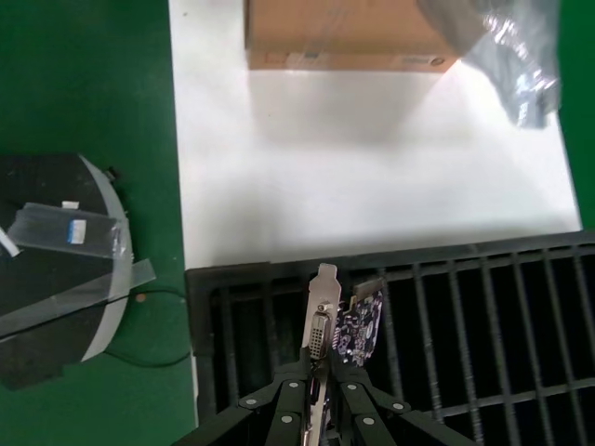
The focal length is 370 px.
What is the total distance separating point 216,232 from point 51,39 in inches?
46.80

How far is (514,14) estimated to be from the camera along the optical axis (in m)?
0.201

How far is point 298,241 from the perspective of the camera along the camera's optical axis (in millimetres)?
486

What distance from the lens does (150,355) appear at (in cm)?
109.4

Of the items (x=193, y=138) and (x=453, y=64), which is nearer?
(x=193, y=138)

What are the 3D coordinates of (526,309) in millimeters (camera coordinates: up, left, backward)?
(-89, -238, -378)

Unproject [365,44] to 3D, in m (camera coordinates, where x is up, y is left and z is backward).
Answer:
(0.236, -0.086, -0.470)

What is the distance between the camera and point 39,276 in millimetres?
836

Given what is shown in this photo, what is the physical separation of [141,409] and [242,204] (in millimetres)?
912

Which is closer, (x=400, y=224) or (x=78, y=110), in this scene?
(x=400, y=224)

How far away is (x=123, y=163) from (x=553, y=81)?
1.197 meters

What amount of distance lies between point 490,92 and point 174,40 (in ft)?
1.583

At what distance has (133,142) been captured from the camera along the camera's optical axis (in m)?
1.183

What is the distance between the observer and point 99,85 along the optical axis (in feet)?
3.913

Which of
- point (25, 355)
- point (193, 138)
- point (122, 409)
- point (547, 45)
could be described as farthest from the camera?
point (122, 409)

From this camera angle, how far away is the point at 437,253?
13.98 inches

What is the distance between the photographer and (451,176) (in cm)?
53.8
